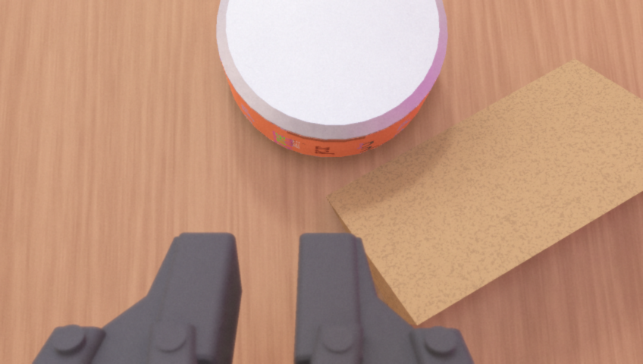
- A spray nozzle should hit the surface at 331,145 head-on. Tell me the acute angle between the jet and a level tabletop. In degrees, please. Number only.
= 0
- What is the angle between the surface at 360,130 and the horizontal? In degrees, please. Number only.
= 45
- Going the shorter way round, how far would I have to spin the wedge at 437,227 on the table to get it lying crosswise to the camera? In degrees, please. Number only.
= 30
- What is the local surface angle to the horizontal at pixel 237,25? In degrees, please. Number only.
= 0
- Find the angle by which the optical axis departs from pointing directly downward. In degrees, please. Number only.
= 12
